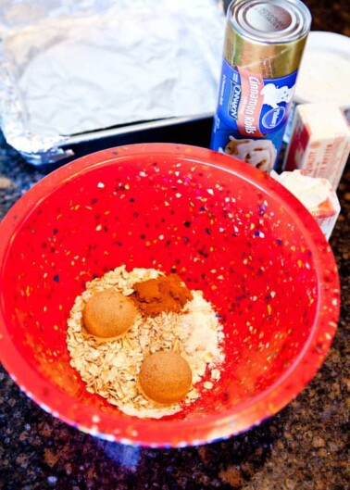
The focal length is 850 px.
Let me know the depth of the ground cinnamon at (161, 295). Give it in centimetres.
68.5 centimetres
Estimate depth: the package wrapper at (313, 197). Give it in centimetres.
67.9 centimetres
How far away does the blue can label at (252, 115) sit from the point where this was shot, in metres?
0.654 metres
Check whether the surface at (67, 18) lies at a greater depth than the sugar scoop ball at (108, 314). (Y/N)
Y
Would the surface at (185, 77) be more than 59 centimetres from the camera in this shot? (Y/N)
Y
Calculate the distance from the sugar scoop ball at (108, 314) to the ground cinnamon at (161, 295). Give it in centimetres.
5.4 centimetres
